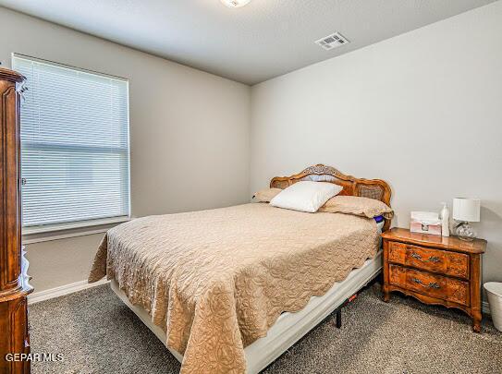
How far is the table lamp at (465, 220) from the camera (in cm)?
206.4
